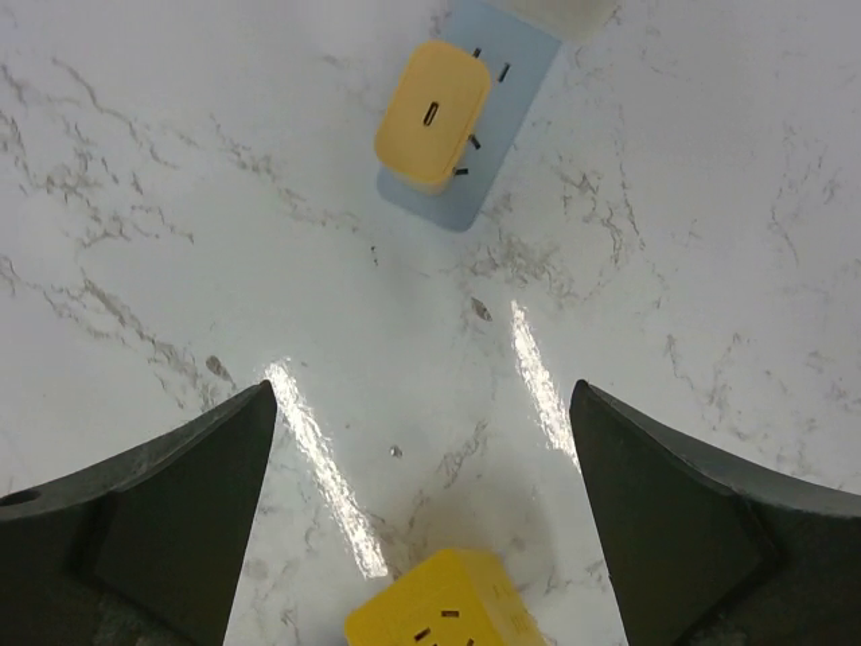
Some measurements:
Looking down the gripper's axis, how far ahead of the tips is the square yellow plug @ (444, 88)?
8.4 cm.

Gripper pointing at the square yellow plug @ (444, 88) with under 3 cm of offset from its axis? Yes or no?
No.

